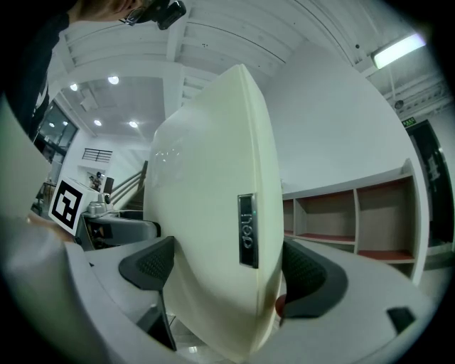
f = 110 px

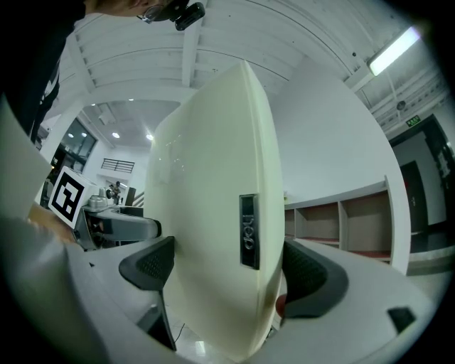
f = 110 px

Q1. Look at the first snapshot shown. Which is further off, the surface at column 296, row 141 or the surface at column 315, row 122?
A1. the surface at column 296, row 141

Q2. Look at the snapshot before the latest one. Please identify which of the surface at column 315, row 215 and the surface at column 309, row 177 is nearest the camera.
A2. the surface at column 315, row 215

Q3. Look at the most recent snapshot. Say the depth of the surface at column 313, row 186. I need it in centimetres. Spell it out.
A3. sixty-eight centimetres

